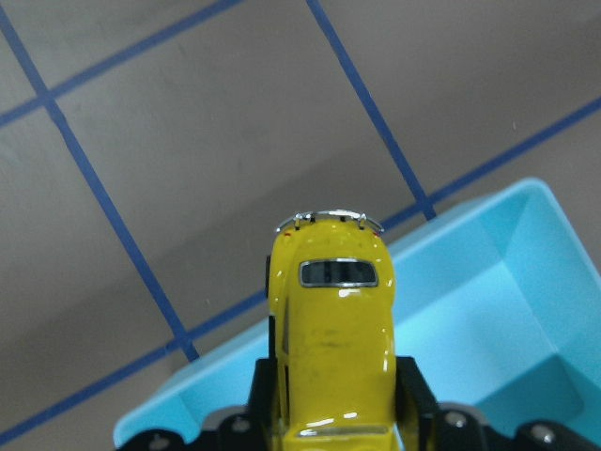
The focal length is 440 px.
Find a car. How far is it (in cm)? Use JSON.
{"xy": [331, 272], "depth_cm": 14.6}
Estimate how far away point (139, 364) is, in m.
0.372
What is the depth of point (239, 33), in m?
0.378
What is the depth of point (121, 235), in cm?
37.2
